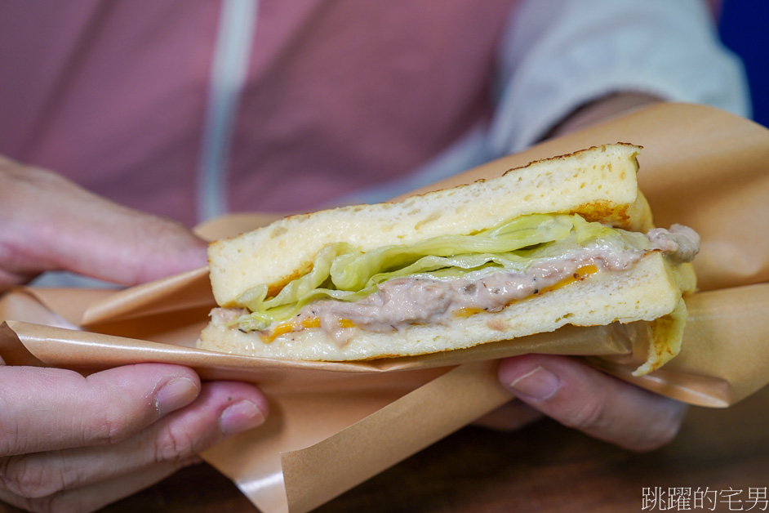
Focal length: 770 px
Query: Roughly how long would you say the creamy tuna spread near 470,290 is, in metres?
Result: 0.117 m.
Query: Distance of the sandwich near 460,269 from the lens, in metres?
Result: 0.189 m.
Query: I'd like the real length of the green lettuce near 433,263, please. Answer in metres.
Result: 0.100 m.
